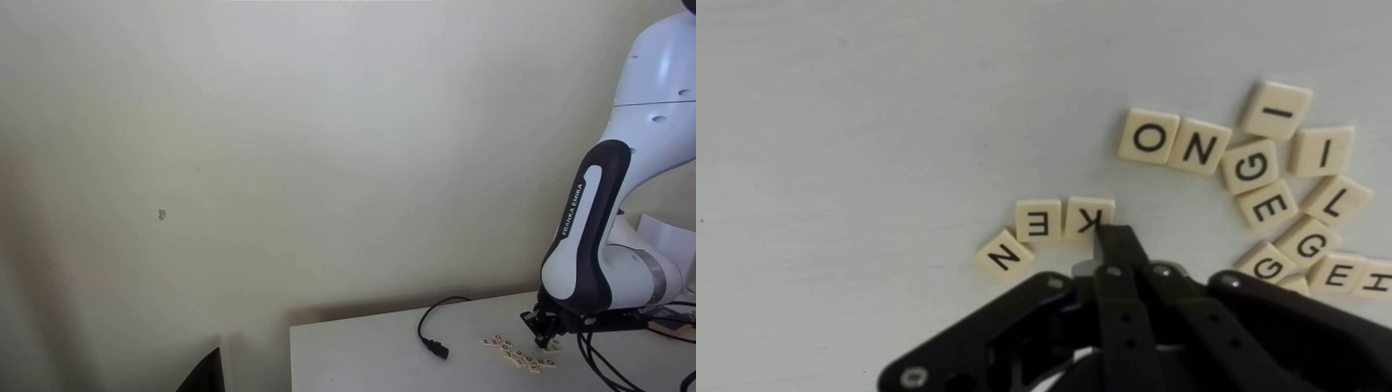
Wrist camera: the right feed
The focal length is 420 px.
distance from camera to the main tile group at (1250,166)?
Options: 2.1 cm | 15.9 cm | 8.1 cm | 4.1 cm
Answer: 15.9 cm
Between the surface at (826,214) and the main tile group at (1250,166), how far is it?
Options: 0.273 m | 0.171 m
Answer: 0.171 m
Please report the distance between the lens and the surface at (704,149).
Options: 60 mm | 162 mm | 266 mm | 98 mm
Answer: 162 mm
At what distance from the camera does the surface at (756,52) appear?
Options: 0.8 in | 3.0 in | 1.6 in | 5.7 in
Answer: 5.7 in
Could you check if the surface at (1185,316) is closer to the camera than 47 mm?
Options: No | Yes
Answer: No
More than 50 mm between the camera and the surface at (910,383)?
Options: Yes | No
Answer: Yes
